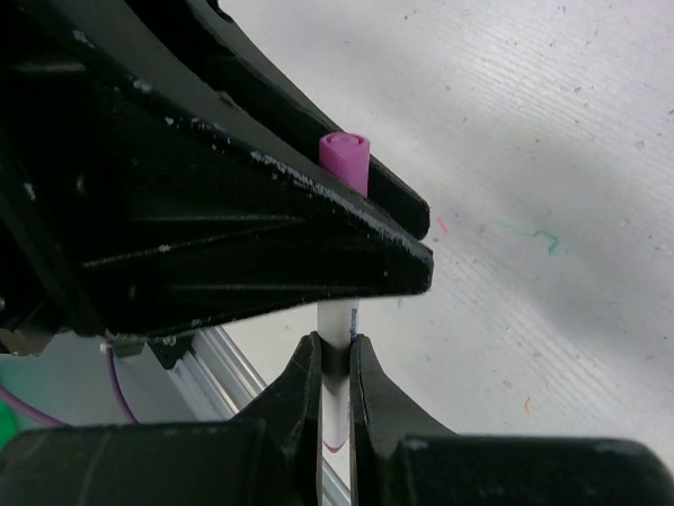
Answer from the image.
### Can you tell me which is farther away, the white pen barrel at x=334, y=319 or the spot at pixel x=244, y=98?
Looks like the white pen barrel at x=334, y=319.

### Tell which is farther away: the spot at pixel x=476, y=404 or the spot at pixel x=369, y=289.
That's the spot at pixel x=476, y=404.

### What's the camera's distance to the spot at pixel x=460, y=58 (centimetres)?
The depth is 26.5 cm.

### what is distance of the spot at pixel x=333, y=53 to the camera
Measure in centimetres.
Roughly 31.9 cm.

